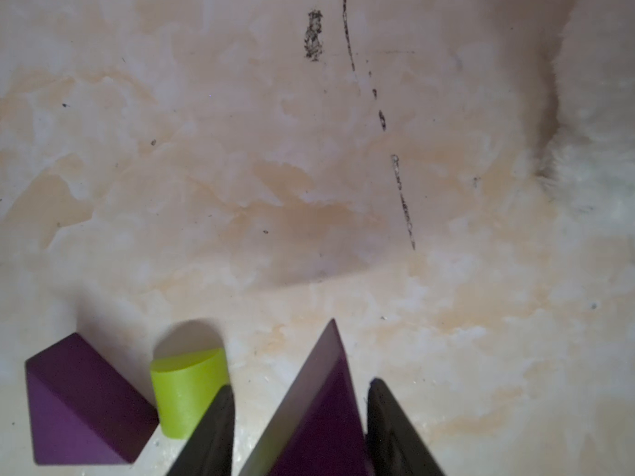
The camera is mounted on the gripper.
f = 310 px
the surface at (249, 214) camera distance ... 144 millimetres
the surface at (160, 42) camera depth ... 135 millimetres
camera range to the surface at (210, 395) ... 135 millimetres
distance between the surface at (189, 224) and the surface at (249, 214) ... 29 millimetres
true distance the surface at (160, 42) to the surface at (129, 349) ... 137 millimetres
the surface at (475, 78) observed depth ... 149 millimetres
